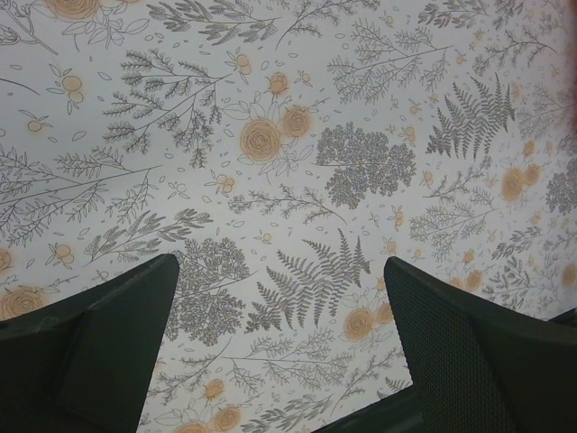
(1) How far does the camera sit from the spot at (x=495, y=134), in metres?
Solution: 0.452
(2) Now determine: the spot at (x=380, y=24) or the spot at (x=135, y=353), which is farther from the camera?
Solution: spot at (x=380, y=24)
(3) The spot at (x=380, y=140) closer than the spot at (x=155, y=131)? Return a boolean.
Solution: false
(4) Tell me the distance from the viewpoint to the spot at (x=141, y=316). (Unit: metres)
Solution: 0.114
(5) Depth estimate for the spot at (x=334, y=98), please. (Unit: metres)
Solution: 0.355
(6) Next, the distance between the spot at (x=380, y=140) and the spot at (x=141, y=316). (Unit: metres)
Solution: 0.331
